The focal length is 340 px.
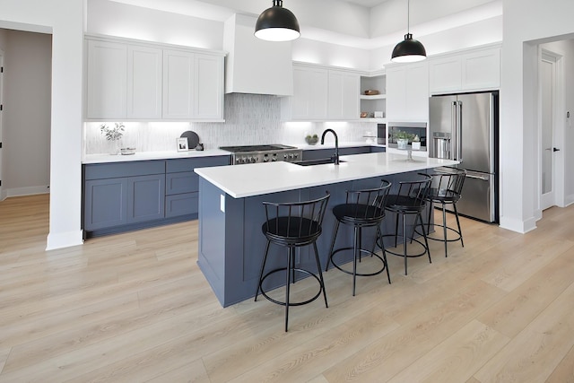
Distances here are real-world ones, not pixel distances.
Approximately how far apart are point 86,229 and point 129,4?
3.02 meters

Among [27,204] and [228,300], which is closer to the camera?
[228,300]

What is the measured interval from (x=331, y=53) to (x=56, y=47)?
15.5 ft

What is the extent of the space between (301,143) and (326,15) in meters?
2.26

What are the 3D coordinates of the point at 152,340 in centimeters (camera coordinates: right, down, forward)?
(-86, 95, 218)

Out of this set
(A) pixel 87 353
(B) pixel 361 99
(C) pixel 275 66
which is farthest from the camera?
(B) pixel 361 99

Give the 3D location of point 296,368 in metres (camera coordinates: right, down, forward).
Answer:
(0.05, 1.01, 1.95)

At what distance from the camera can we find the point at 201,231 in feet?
10.4

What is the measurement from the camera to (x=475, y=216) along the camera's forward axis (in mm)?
4859

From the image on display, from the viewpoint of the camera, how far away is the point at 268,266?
2.81m

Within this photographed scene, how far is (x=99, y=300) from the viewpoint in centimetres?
265

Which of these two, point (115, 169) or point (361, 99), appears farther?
point (361, 99)

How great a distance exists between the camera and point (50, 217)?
3.69 metres

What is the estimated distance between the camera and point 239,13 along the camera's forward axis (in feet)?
16.2

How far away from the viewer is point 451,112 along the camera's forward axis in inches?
195

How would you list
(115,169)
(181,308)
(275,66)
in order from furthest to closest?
(275,66), (115,169), (181,308)

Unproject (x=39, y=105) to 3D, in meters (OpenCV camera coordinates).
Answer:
(-4.52, -1.57, 6.20)

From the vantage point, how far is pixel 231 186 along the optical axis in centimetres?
239

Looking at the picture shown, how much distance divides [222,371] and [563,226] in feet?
16.1

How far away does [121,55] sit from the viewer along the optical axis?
4250mm

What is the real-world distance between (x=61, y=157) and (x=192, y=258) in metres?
1.85

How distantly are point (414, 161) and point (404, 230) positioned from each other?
1.07 metres

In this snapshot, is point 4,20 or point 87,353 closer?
point 87,353
